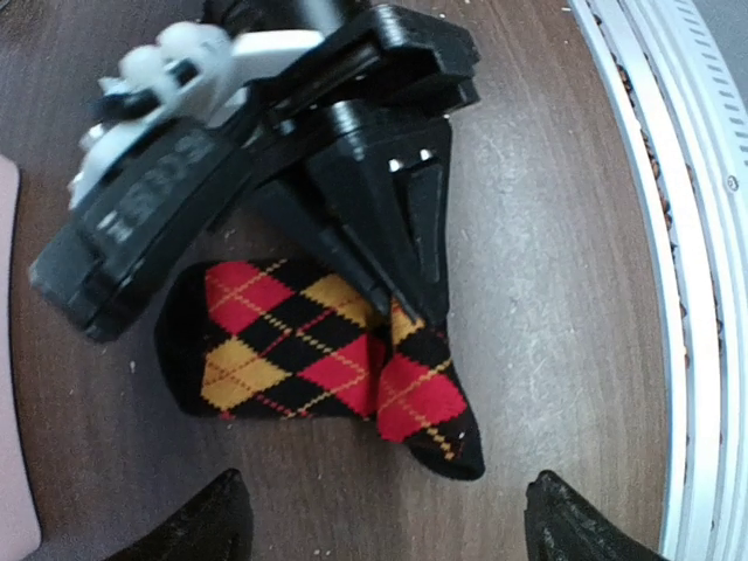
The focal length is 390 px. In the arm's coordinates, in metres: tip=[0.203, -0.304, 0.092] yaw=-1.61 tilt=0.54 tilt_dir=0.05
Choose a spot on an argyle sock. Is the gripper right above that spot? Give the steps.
Argyle sock: at (263, 338)
Going straight down, the gripper lands at: (395, 448)
Error right in the image: about -0.060 m
Error up in the image: about 0.041 m
Image right, in the arm's axes = (cos(yaw), sin(yaw)) = (cos(-1.61), sin(-1.61)) = (-0.039, -0.999)
Image up, in the arm's axes = (-sin(yaw), cos(yaw)) = (0.999, -0.039)
Move = error right * image right + error up * image up = -0.060 * (-0.039, -0.999) + 0.041 * (0.999, -0.039) = (0.043, 0.058) m
Goal = tip + move = (0.203, -0.304) + (0.043, 0.058) = (0.246, -0.246) m
Distance to move = sqrt(0.043^2 + 0.058^2) = 0.072 m
Lined up (within 0.02 m)? 0.072 >= 0.02, so no
